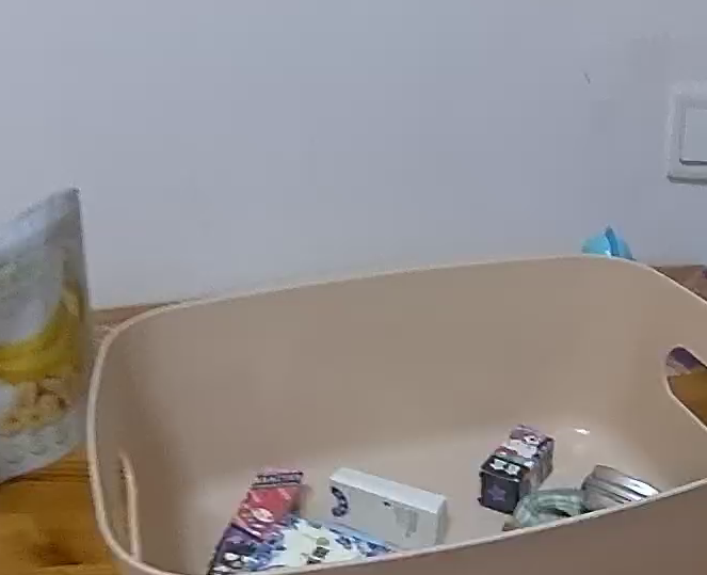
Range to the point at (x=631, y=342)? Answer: 0.439 m from the camera.
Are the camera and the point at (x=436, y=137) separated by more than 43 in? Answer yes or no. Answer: No
